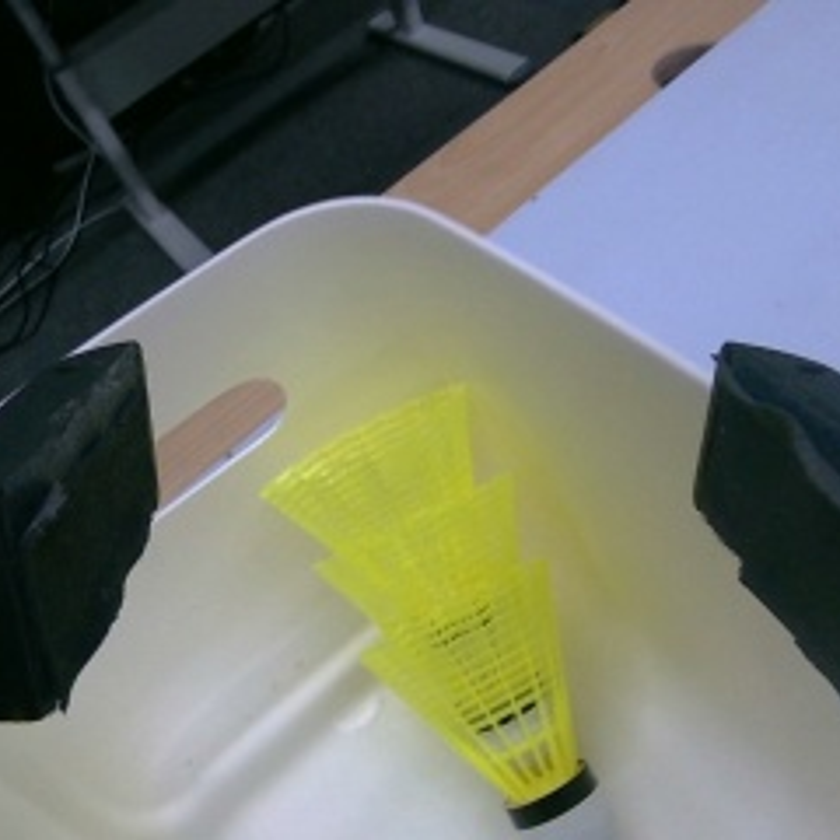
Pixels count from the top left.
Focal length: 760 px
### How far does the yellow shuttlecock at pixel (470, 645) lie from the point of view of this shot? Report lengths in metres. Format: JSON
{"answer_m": 0.212}

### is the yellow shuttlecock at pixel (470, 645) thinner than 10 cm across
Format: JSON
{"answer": true}

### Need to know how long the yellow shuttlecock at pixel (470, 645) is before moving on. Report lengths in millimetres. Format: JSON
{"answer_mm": 112}

